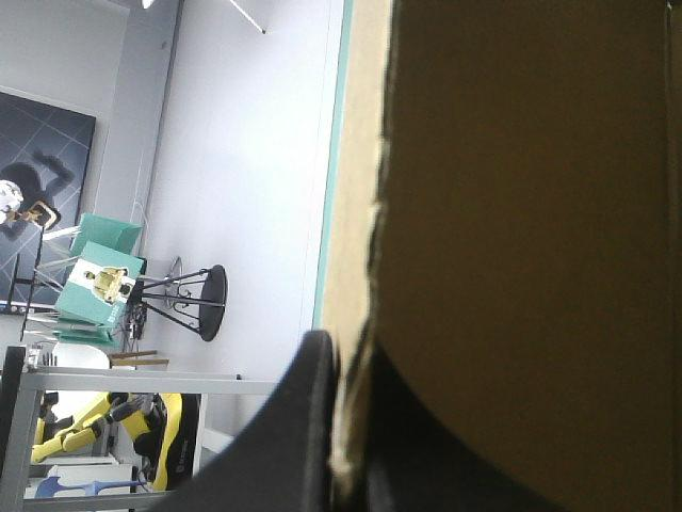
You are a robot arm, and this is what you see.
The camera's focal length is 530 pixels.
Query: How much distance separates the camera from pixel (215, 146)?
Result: 339.6 cm
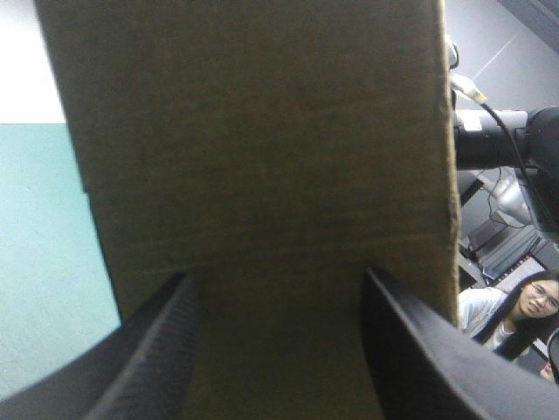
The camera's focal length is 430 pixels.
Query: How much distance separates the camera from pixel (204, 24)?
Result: 10.7 cm
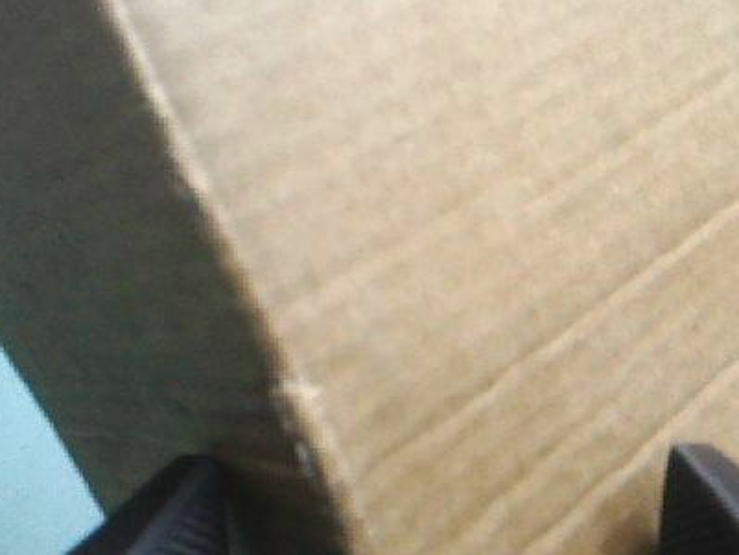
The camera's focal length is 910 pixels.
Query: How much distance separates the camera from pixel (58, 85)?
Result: 10.5 cm
